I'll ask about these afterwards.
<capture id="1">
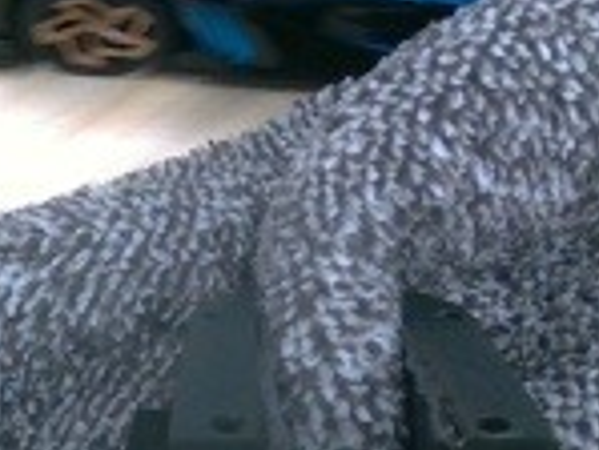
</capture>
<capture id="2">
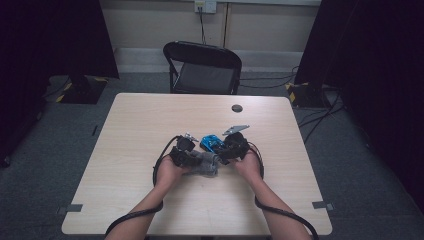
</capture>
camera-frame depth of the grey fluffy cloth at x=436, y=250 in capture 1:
8.6 cm
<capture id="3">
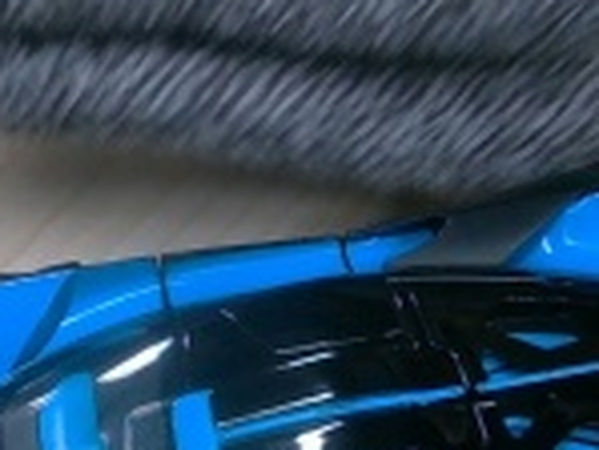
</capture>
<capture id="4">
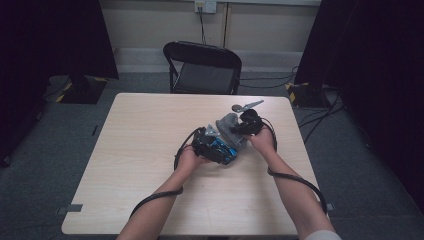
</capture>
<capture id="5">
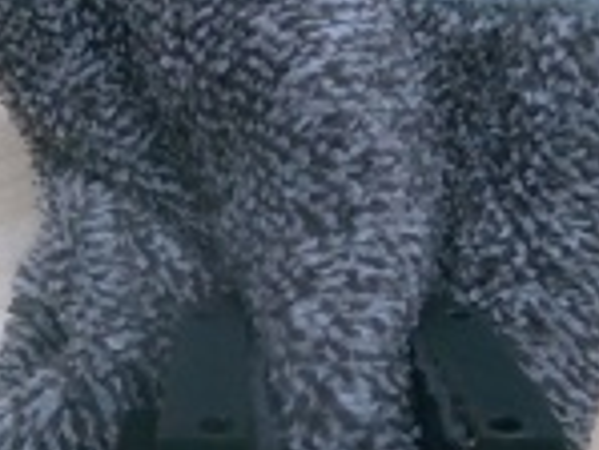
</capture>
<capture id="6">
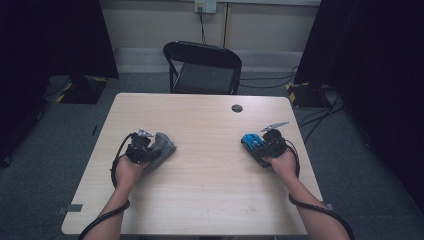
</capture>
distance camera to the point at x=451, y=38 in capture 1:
9.0 cm
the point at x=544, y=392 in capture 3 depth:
9.5 cm
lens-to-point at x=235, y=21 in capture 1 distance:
12.8 cm
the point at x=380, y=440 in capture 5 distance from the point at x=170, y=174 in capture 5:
4.5 cm
